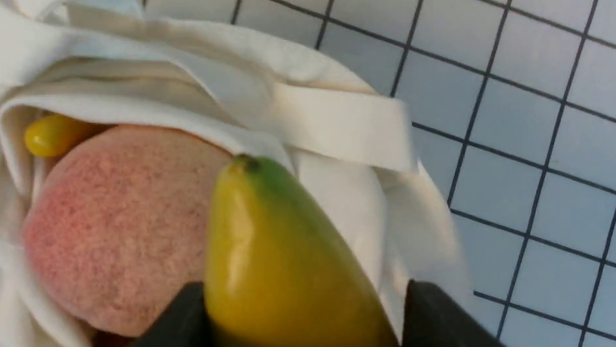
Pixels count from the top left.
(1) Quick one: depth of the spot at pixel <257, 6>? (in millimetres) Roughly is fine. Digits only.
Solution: 331
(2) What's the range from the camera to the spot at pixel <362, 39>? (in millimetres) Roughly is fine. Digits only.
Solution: 339
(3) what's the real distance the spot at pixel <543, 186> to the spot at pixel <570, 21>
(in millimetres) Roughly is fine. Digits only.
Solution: 99
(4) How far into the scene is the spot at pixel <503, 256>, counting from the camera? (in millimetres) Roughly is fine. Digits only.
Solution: 344
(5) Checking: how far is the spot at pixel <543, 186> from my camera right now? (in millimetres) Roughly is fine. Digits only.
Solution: 350
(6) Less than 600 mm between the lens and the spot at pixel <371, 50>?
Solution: yes
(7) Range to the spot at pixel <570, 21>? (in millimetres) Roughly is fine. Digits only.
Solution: 357
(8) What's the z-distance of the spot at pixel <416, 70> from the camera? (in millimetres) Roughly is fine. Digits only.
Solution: 342
